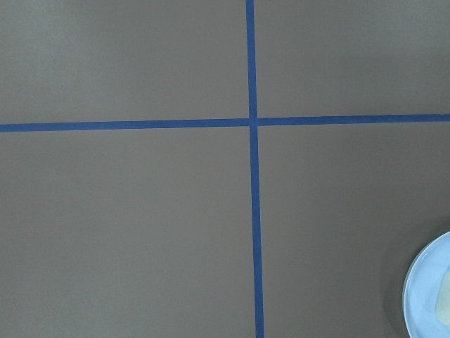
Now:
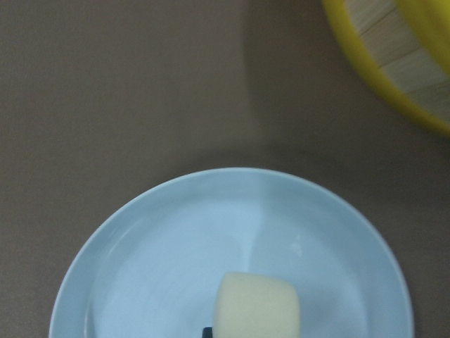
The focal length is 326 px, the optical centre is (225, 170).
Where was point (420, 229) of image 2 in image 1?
out of view
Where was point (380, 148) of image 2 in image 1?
out of view
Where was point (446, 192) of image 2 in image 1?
out of view
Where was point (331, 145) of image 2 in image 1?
out of view
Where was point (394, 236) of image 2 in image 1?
out of view
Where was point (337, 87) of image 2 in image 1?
out of view
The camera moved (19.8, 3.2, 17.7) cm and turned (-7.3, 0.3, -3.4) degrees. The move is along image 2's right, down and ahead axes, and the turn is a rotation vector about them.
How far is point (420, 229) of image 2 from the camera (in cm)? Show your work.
In image 1: out of view, so can't triangulate
Estimated depth ≈ 19.7 cm
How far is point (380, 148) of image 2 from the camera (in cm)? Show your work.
In image 1: out of view, so can't triangulate
Estimated depth ≈ 19.4 cm
